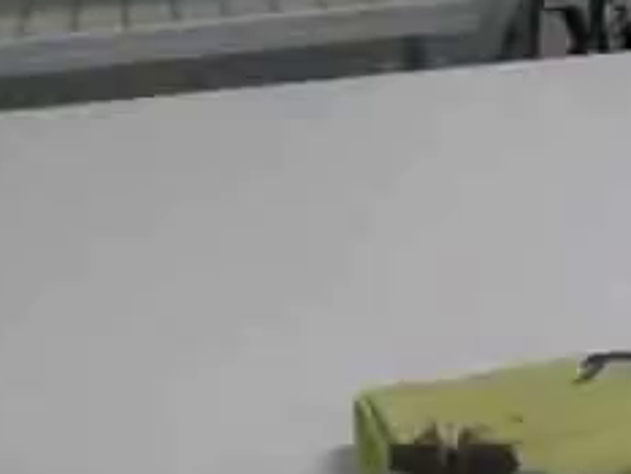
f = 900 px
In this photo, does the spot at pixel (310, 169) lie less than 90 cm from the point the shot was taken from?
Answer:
yes
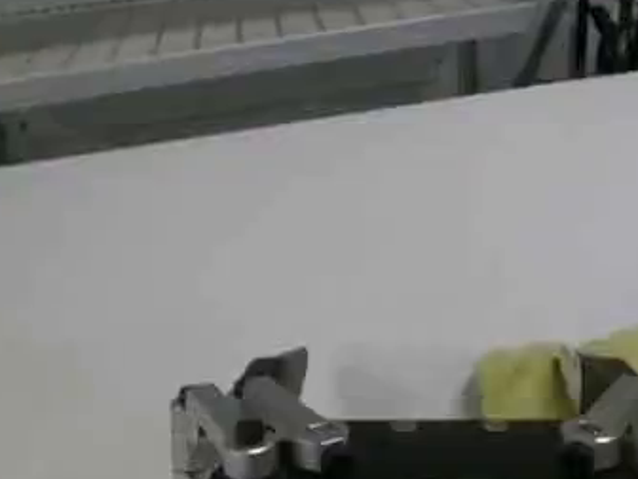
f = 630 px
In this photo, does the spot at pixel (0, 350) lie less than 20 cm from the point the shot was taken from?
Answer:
no
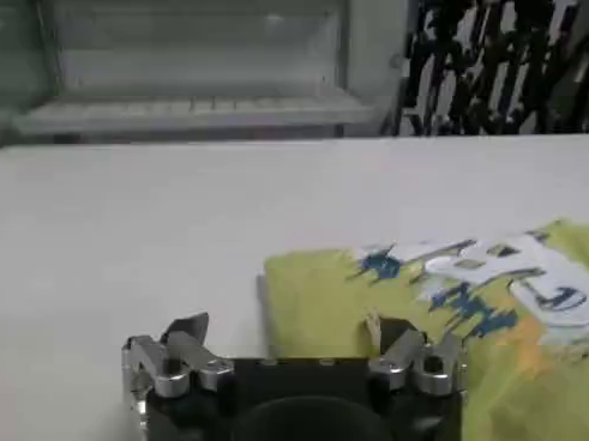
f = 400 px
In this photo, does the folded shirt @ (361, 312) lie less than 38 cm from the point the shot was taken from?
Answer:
yes
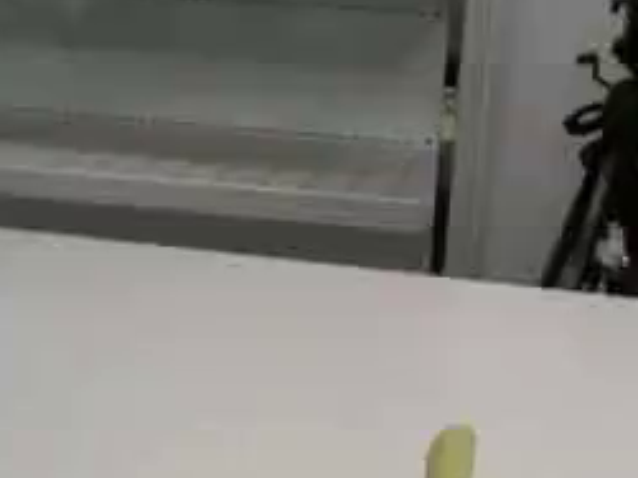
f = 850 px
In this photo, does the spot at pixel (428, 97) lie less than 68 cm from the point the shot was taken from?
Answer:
no
